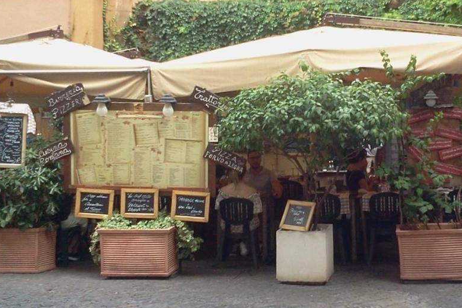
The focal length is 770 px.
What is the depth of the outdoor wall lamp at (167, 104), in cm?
806.2
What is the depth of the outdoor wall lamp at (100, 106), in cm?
806.2
